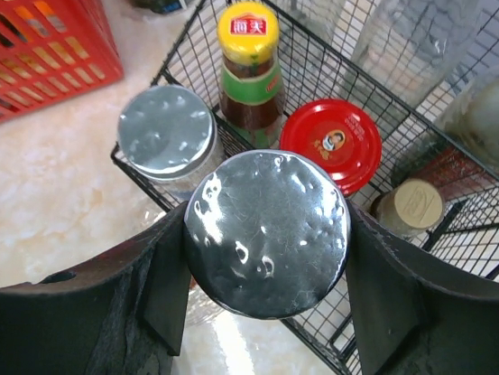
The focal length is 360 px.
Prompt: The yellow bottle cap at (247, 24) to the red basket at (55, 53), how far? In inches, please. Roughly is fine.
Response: around 10 in

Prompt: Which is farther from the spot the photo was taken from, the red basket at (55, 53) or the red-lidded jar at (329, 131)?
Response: the red basket

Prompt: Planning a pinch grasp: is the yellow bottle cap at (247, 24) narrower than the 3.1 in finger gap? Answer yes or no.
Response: yes

